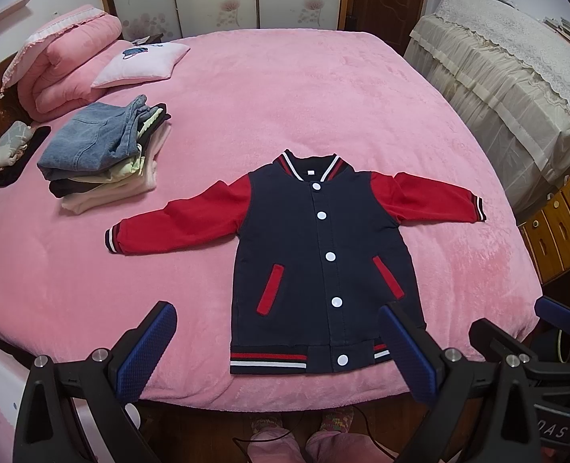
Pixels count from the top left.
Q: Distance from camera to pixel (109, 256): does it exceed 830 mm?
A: no
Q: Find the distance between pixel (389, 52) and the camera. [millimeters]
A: around 1027 mm
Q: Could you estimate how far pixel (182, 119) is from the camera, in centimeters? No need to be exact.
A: around 71 cm
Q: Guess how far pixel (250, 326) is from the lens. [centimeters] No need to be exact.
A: around 42 cm
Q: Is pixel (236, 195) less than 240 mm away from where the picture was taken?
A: no
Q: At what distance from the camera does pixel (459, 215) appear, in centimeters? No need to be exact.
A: around 55 cm
